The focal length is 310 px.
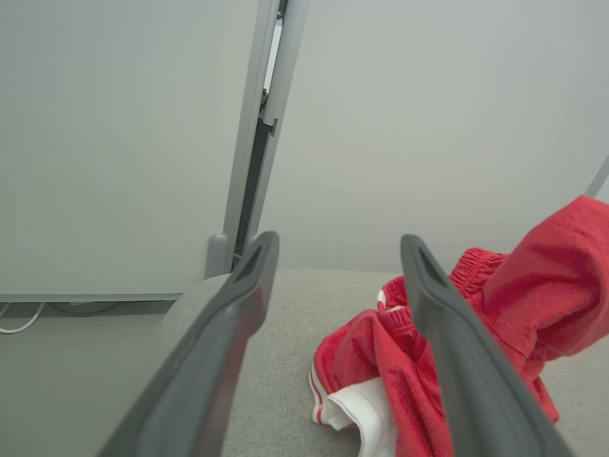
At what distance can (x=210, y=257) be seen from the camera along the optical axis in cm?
70.2

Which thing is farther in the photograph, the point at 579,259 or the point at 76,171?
the point at 76,171

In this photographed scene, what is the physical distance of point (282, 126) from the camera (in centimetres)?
60.2

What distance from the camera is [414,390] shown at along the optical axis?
0.17 meters

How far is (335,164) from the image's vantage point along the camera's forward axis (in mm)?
667

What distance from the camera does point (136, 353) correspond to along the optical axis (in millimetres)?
669

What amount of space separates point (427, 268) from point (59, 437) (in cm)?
67.5

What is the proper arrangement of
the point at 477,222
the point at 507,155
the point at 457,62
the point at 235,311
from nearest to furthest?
the point at 235,311 → the point at 457,62 → the point at 507,155 → the point at 477,222

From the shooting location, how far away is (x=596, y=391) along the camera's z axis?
1.003 feet

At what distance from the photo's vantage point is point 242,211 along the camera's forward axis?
681 mm

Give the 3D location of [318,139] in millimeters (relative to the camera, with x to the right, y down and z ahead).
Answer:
(28, -182, 631)

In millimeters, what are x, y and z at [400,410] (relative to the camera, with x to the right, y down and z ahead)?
(54, 103, 168)

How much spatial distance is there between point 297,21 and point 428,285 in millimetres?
571

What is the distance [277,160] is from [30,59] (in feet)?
1.29

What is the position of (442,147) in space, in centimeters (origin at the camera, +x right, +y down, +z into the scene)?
(33.0, -19.5, 70.9)

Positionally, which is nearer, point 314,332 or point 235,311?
point 235,311

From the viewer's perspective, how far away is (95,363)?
2.080 feet

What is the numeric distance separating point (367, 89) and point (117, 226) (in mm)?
549

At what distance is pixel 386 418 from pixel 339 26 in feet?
1.93

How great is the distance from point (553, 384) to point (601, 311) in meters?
0.25

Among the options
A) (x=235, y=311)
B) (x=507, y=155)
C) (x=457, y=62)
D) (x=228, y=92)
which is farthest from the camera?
(x=507, y=155)

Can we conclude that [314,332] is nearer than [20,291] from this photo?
Yes

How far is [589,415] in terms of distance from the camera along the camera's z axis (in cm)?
27.5
